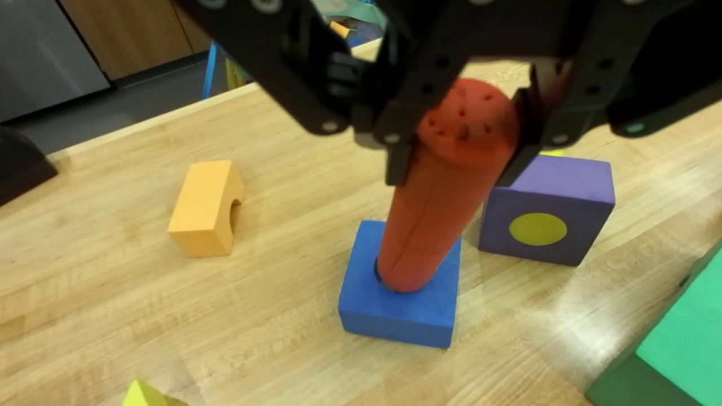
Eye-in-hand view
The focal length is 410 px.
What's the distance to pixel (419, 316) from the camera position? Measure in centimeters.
Close to 15.6 cm.
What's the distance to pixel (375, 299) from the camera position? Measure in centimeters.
Close to 16.3 cm.
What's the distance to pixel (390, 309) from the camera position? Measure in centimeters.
Close to 15.9 cm.
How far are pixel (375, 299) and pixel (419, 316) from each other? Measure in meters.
Estimated: 0.018 m.
